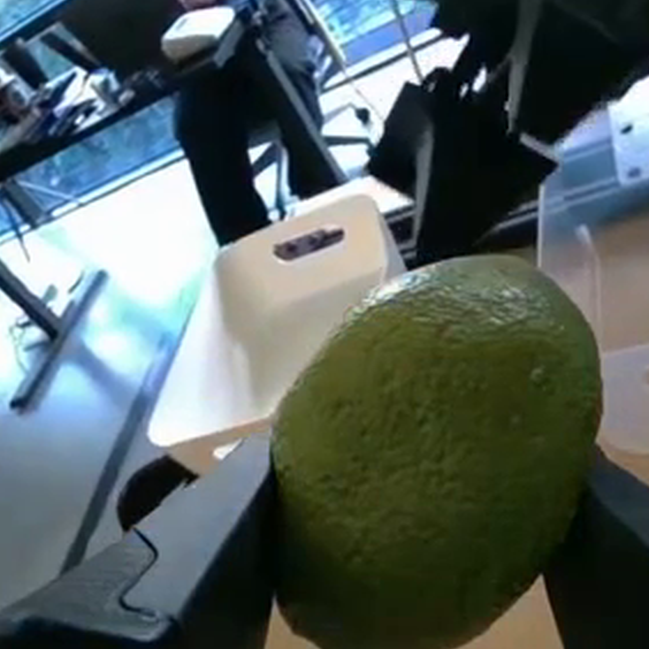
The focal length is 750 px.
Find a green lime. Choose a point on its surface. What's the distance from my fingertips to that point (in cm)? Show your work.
Where the fingertips would meet: pixel (418, 468), depth ≈ 11.0 cm
Green lime: pixel (438, 459), depth ≈ 8.3 cm
Ahead = object depth - fingertip depth = 8.3 - 11.0 = -2.7 cm
Right of the fingertips ≈ 0.0 cm
Down from the fingertips ≈ -0.6 cm
Total distance = √(ahead² + right² + down²) = √((-2.7)² + 0.0² + (-0.6)²) = 2.8 cm
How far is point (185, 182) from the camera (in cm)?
350.3
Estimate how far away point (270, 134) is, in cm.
233.9
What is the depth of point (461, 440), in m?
0.08
